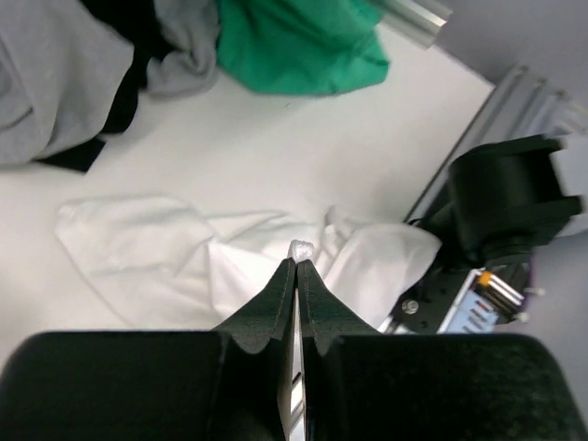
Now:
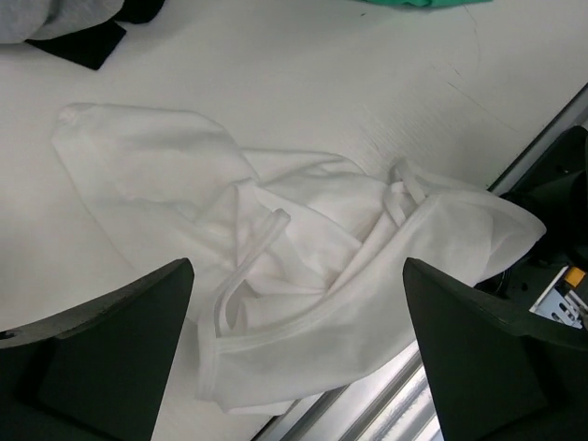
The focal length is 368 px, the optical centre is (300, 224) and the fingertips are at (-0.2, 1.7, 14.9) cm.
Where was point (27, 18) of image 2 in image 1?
[32, 144]
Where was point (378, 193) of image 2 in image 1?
[315, 235]
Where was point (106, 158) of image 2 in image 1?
[99, 239]
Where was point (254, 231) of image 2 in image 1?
[222, 277]
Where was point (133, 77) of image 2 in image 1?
[114, 174]
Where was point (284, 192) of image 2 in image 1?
[243, 245]
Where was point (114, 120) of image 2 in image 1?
[103, 209]
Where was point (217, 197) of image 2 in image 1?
[190, 255]
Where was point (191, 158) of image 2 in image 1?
[166, 230]
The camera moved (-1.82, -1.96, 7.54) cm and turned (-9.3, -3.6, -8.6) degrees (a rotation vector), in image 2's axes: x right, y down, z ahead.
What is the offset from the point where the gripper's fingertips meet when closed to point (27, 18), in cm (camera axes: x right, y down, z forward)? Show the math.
In image 1: (32, 144)
Lens distortion: small
Without the rotation = (32, 144) rotated by (9.3, 3.6, 8.6) degrees = (71, 45)
Shift in x = 71 - 27 = 44 px
Pixels from centre = 71 - 300 = -229 px
Depth = (focal length * move right - pixels from centre * move ahead) / shift = (368 * (-1.82) - (-229) * 7.54) / 44 = (-669.76 - (-1726.66)) / 44 = 1056.9 / 44 = 24.0 cm
Right of the camera: about -18.0 cm
Down from the camera: about -13.6 cm
From the fingertips = (right, down, depth) - fingertips = (-18.0, -13.6, 24.0) - (-0.2, 1.7, 14.9) = (-17.8, -15.3, 9.1) cm
Is that point where the fingertips would close? no
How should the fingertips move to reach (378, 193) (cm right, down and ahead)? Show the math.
In image 1: (315, 235)
Lens distortion: small
Without the rotation = (315, 235) rotated by (9.3, 3.6, 8.6) degrees = (341, 179)
Shift in x = 341 - 378 = -37 px
Pixels from centre = 341 - 300 = 41 px
Depth = (focal length * move right - pixels from centre * move ahead) / shift = (368 * (-1.82) - 41 * 7.54) / (-37) = (-669.76 - 309.14) / (-37) = -978.9 / (-37) = 26.5 cm
Right of the camera = (x - centre x) * depth / focal length = (378 - 300) * 26.5 / 368 = 5.6 cm
Down from the camera = (y - centre y) * depth / focal length = (193 - 224) * 26.5 / 368 = -2.2 cm
From the fingertips = (right, down, depth) - fingertips = (5.6, -2.2, 26.5) - (-0.2, 1.7, 14.9) = (5.8, -3.9, 11.6) cm
Is that point where the fingertips would close? no
